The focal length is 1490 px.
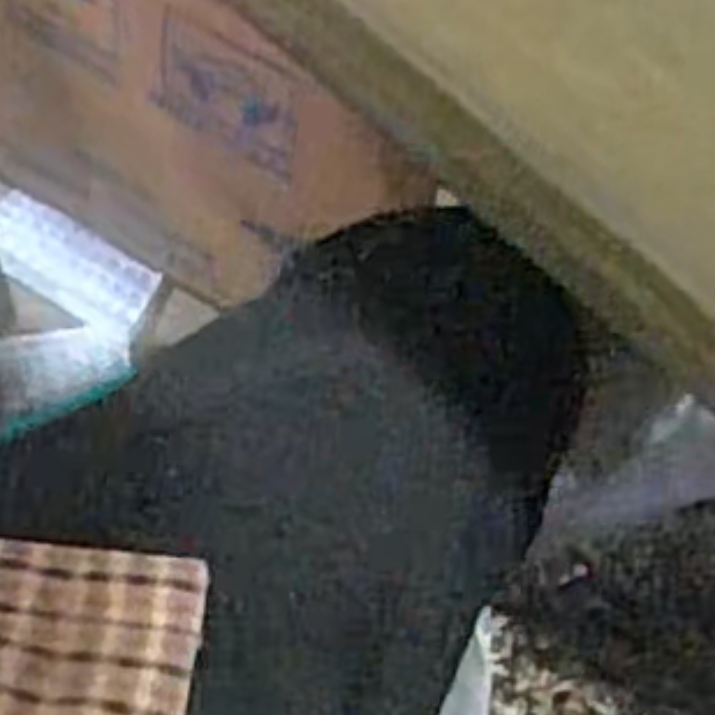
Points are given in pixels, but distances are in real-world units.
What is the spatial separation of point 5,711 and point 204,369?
134 millimetres

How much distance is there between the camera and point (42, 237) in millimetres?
1045

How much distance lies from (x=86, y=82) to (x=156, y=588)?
23.73 inches

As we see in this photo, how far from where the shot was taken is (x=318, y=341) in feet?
1.442

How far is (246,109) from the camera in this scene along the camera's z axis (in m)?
0.838

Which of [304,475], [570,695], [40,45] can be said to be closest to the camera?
[304,475]

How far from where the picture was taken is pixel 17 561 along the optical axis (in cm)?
36.5

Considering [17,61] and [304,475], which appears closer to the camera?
[304,475]

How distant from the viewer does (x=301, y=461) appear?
43.2 centimetres

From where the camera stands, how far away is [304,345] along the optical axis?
1.440ft

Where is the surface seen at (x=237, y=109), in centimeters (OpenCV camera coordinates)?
(-6.7, -13.6, 84.1)

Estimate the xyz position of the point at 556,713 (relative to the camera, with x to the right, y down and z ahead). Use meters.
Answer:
(0.100, 0.180, 0.741)

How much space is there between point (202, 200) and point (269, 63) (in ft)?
0.559

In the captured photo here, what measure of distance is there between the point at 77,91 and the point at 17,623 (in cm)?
62.5

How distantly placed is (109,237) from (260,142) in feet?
0.707

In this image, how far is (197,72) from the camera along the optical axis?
836 mm

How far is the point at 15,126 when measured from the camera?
39.45 inches

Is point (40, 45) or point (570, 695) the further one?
point (40, 45)

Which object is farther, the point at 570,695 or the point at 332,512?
the point at 570,695

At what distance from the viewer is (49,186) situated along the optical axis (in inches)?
40.64

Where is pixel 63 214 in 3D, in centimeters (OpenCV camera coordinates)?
(-20.2, -9.8, 104.4)

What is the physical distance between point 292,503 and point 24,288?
0.643 metres

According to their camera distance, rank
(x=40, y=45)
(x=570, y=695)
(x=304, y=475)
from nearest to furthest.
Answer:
(x=304, y=475) → (x=570, y=695) → (x=40, y=45)
